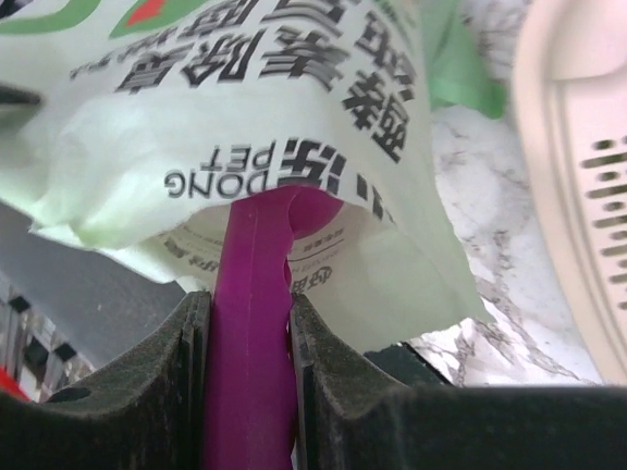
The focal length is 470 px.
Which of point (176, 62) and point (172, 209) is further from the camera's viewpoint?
point (176, 62)

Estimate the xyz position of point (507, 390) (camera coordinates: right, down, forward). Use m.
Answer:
(0.014, 0.011, 0.035)

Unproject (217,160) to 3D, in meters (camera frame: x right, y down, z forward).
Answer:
(-0.025, -0.019, 0.118)

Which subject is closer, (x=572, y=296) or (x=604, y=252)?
(x=604, y=252)

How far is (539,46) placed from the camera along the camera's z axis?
0.19m

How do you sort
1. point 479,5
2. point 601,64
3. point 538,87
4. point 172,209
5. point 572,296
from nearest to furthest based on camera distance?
point 172,209 → point 601,64 → point 538,87 → point 572,296 → point 479,5

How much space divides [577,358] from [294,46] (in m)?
0.30

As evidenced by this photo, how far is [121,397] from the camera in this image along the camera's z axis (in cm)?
6.5

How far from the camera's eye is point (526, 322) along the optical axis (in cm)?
34.3

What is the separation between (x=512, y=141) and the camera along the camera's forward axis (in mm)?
297

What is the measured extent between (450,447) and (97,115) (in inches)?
5.50

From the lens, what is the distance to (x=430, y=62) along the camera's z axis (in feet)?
0.84

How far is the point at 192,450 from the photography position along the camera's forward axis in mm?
93

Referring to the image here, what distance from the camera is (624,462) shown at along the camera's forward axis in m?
0.03

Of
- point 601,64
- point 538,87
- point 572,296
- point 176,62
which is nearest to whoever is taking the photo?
point 176,62

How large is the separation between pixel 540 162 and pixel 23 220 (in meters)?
0.68

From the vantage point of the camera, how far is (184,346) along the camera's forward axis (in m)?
0.10

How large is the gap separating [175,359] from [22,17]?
0.20 m

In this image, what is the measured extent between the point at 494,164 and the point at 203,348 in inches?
9.95

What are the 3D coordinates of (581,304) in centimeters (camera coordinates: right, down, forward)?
(12.4, 3.2, 23.1)

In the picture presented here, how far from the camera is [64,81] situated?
177 millimetres

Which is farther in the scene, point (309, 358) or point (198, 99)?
point (198, 99)

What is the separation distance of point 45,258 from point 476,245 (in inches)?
23.86
